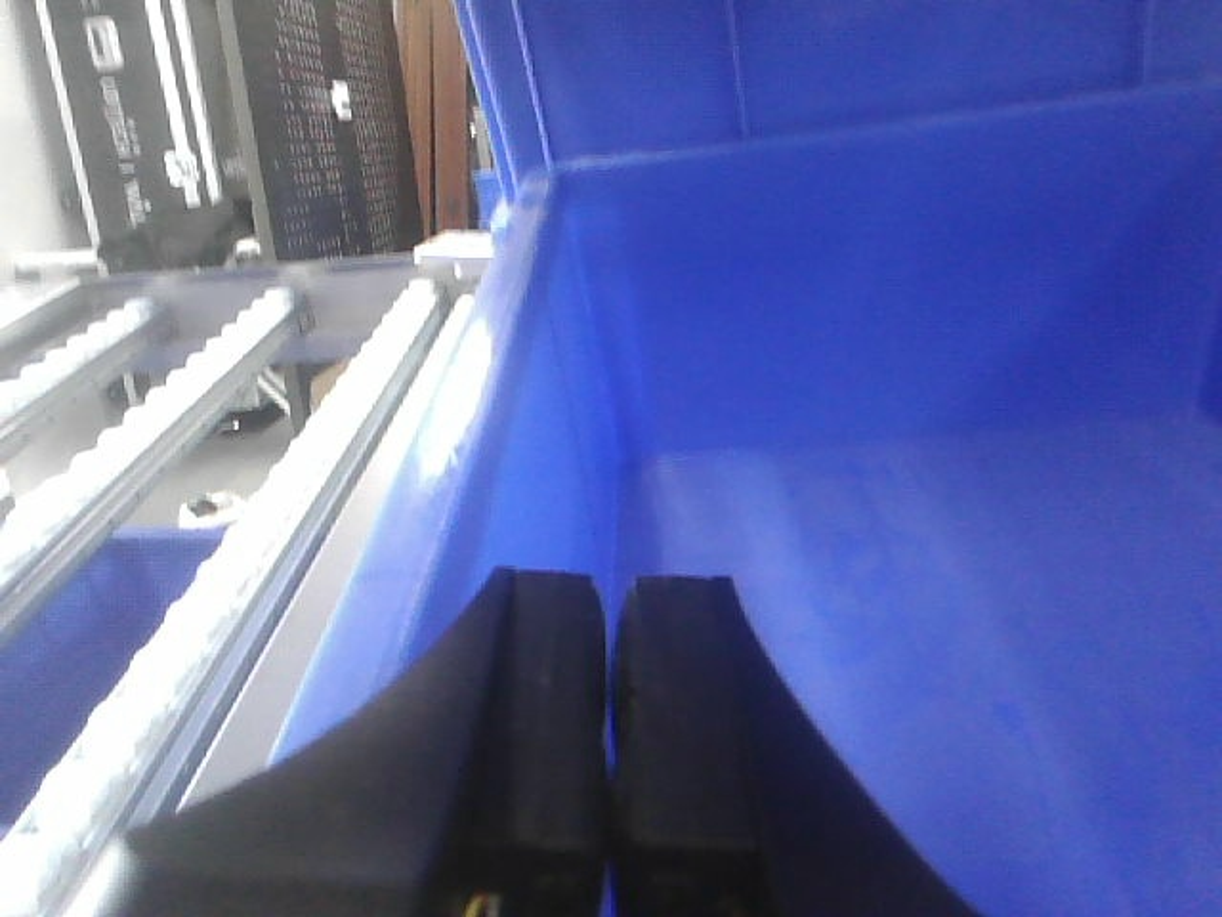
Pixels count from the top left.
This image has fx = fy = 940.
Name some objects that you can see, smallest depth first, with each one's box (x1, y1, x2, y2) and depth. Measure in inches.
- metal roller conveyor: [0, 279, 447, 915], 17.2 in
- blue plastic bin: [281, 0, 1222, 915], 18.4 in
- metal roller conveyor: [0, 288, 298, 646], 22.7 in
- metal roller conveyor: [0, 298, 157, 460], 33.5 in
- black perforated panel: [223, 0, 422, 260], 79.9 in

